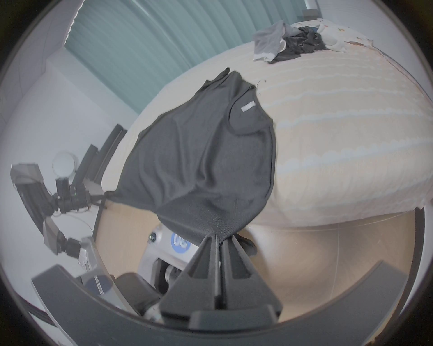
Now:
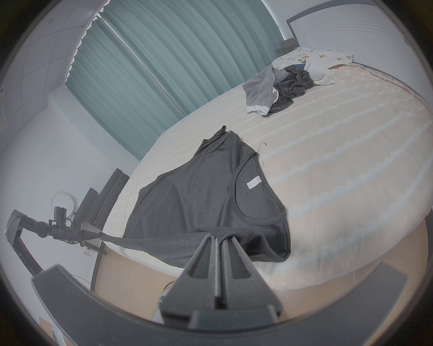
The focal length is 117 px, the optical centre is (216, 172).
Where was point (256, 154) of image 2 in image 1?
[255, 87]
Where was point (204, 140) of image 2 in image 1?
[207, 81]
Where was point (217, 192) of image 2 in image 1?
[212, 116]
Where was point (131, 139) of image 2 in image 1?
[132, 94]
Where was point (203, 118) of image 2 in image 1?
[209, 67]
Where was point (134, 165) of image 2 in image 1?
[134, 118]
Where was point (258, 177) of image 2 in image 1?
[252, 102]
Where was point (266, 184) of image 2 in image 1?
[259, 107]
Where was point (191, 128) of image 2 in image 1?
[195, 76]
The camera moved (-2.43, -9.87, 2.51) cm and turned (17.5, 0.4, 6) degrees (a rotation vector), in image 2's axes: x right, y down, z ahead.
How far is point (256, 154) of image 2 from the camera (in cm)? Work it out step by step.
Match in image 1: (255, 87)
Lens distortion: too large to triangulate
Depth ~ 28.9 cm
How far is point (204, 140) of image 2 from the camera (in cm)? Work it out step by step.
Match in image 1: (207, 81)
Lens distortion: too large to triangulate
Depth ~ 47.4 cm
